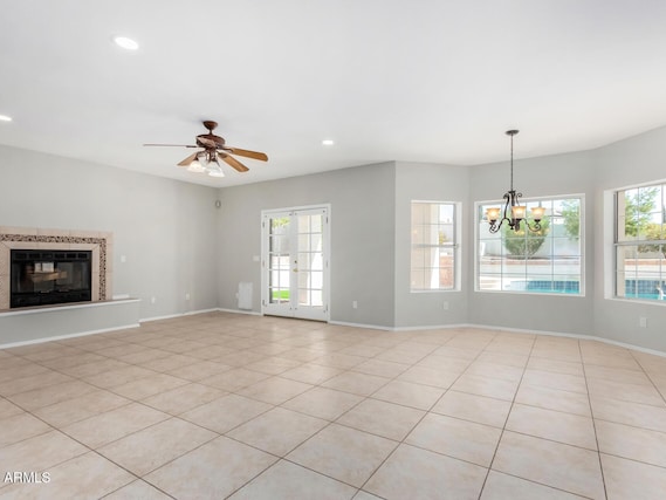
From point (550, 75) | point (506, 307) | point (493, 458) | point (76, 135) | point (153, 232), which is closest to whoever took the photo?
point (493, 458)

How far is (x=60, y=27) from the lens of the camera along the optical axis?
2468 millimetres

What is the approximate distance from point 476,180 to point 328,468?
5.23 metres

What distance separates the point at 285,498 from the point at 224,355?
2834mm

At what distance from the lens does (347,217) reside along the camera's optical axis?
20.8 ft

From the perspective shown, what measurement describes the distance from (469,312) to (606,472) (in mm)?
4140

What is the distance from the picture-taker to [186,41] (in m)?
2.60

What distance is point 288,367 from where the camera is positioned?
3.99 metres

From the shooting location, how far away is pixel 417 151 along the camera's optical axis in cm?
530

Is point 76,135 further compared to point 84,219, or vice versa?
point 84,219

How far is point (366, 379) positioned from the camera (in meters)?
3.55

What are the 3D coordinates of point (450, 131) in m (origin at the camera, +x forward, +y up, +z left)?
(4.43, 1.46, -1.45)

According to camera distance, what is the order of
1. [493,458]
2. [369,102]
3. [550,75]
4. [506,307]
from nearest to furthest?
[493,458] < [550,75] < [369,102] < [506,307]

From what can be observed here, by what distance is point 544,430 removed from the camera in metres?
2.51

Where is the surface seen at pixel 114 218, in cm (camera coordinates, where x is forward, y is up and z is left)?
(626, 54, 373)

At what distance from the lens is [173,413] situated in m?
2.82

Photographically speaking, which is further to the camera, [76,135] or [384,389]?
[76,135]

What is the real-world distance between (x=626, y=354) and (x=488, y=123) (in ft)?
11.0

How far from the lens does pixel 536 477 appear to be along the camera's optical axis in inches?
78.2

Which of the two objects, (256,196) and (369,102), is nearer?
(369,102)

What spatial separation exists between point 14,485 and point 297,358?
2668 millimetres

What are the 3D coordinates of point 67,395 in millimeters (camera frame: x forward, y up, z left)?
(3218, -1269, 2320)

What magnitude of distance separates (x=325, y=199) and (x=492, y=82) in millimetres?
3808
